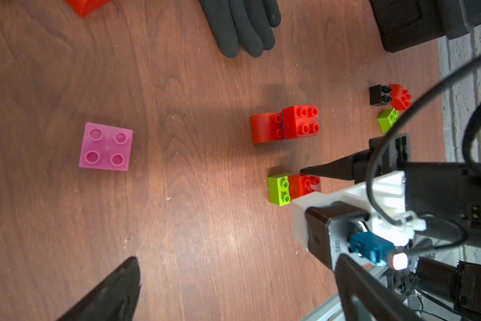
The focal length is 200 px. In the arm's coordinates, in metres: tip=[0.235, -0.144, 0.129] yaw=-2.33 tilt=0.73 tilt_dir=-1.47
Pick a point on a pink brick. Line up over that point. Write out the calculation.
Pink brick: at (106, 141)
Going straight down, the gripper lands at: (180, 208)
Offset right in the picture ≈ -0.061 m
Offset up in the picture ≈ 0.059 m
Picture right, in the arm's axes = (cos(yaw), sin(yaw)) = (cos(-2.33), sin(-2.33)) = (-0.688, -0.725)
Picture up, in the arm's axes = (-sin(yaw), cos(yaw)) = (0.725, -0.688)
Move = offset right · picture right + offset up · picture up = -0.061 · (-0.688, -0.725) + 0.059 · (0.725, -0.688) = (0.085, 0.004) m
Target = tip + move = (0.235, -0.144) + (0.085, 0.004) = (0.320, -0.140) m
Length of the move = √(0.085² + 0.004²) = 0.085 m
Lined up before the move (within 0.02 m)? 0.085 ≥ 0.02, so no
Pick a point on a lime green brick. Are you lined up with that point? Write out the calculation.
Lime green brick: at (278, 183)
Going straight down, the gripper lands at: (180, 208)
Offset right in the picture ≈ 0.111 m
Offset up in the picture ≈ 0.018 m
Picture right, in the arm's axes = (cos(yaw), sin(yaw)) = (cos(-2.33), sin(-2.33)) = (-0.688, -0.725)
Picture up, in the arm's axes = (-sin(yaw), cos(yaw)) = (0.725, -0.688)
Move = offset right · picture right + offset up · picture up = 0.111 · (-0.688, -0.725) + 0.018 · (0.725, -0.688) = (-0.063, -0.093) m
Target = tip + move = (0.235, -0.144) + (-0.063, -0.093) = (0.172, -0.237) m
Length of the move = √((-0.063)² + (-0.093)²) = 0.112 m
Lined up (within 0.02 m)? 0.112 ≥ 0.02, so no
